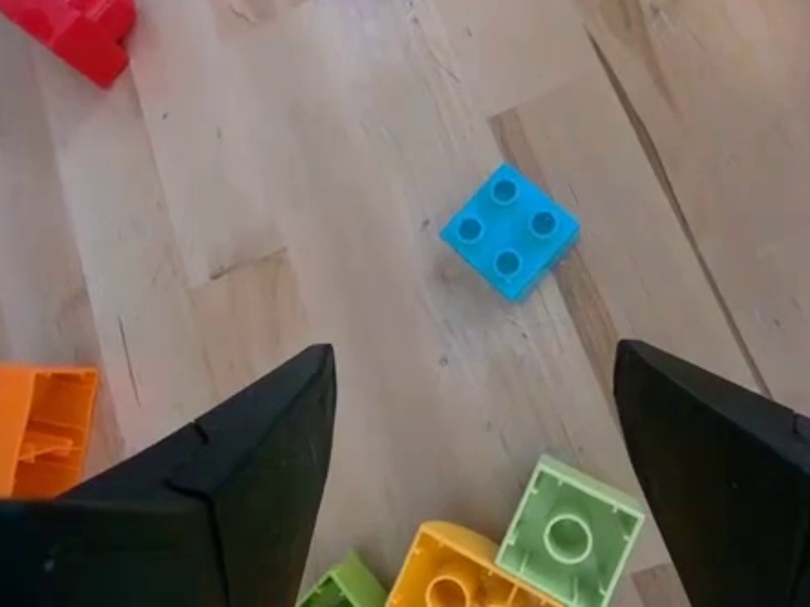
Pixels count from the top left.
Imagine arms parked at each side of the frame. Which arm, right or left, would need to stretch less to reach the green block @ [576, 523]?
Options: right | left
right
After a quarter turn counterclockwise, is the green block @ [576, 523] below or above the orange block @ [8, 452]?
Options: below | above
above
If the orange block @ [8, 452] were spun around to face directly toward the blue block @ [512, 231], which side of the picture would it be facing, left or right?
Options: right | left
right
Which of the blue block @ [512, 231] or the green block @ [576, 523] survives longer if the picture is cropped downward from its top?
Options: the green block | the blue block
the green block
